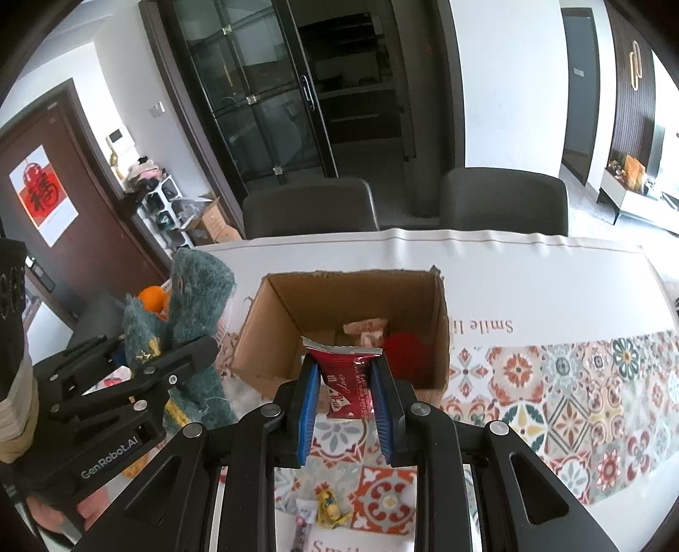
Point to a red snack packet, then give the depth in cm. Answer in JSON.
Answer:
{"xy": [346, 380], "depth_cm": 10.9}

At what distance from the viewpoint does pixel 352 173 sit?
92.02 inches

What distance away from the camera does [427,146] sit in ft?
4.280

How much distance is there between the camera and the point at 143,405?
77mm

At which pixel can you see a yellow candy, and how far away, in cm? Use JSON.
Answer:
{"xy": [329, 505], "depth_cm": 25.2}

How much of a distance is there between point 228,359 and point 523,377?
1.699ft

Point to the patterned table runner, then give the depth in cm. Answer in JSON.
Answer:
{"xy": [552, 399], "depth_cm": 27.9}

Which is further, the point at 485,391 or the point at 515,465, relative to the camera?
the point at 485,391

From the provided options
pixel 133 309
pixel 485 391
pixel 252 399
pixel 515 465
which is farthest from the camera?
pixel 252 399

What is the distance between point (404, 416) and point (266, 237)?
2.256ft

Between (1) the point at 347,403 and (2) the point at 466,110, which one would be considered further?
(2) the point at 466,110

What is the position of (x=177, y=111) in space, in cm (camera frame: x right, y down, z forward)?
(-100.5, -109.6, 105.6)

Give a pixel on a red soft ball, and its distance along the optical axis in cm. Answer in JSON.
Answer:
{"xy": [410, 348], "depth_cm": 32.9}

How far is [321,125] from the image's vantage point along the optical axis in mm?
1208

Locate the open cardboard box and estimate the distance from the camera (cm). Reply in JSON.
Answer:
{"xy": [272, 336], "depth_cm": 36.3}

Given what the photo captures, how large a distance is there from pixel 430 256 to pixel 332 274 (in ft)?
0.913

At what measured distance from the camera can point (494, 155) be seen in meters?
1.045

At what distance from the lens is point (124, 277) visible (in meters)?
1.481

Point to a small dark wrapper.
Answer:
[304, 525]

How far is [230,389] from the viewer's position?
0.416 metres

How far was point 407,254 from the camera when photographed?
1.754 feet

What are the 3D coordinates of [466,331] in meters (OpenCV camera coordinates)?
(0.201, 0.065, 0.394)

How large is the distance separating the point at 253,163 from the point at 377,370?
1.726 meters
